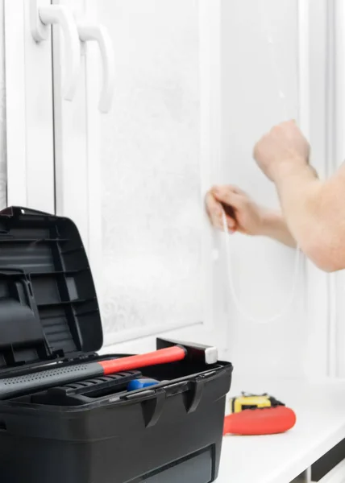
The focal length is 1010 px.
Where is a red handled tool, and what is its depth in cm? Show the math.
Position in the image: (258, 416)
Endpoints: (225, 417), (295, 415)
Apparent span = √((295 − 225)² + (417 − 415)²) = 70 px
Real span ≈ 10.9 cm
Distance = focal length × real span ÷ apparent span = 1010 × 10.9 ÷ 70 = 157.3 cm
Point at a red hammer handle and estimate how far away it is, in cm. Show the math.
Position in the image: (143, 360)
Endpoints: (102, 367), (185, 352)
Apparent span = √((185 − 102)² + (367 − 352)²) = 84 px
Real span ≈ 11.0 cm
Distance = focal length × real span ÷ apparent span = 1010 × 11.0 ÷ 84 = 132.3 cm
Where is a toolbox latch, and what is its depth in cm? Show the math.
Position in the image: (153, 407)
Endpoints: (146, 427), (162, 388)
Apparent span = √((162 − 146)² + (427 − 388)²) = 42 px
Real span ≈ 4.9 cm
Distance = focal length × real span ÷ apparent span = 1010 × 4.9 ÷ 42 = 117.8 cm
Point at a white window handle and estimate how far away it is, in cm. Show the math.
Position in the image: (105, 57)
Endpoints: (93, 23), (110, 109)
Apparent span = √((110 − 93)² + (109 − 23)²) = 88 px
Real span ≈ 13.1 cm
Distance = focal length × real span ÷ apparent span = 1010 × 13.1 ÷ 88 = 150.4 cm
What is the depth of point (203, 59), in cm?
194.3
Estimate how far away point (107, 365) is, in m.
1.30
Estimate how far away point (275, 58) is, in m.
1.96
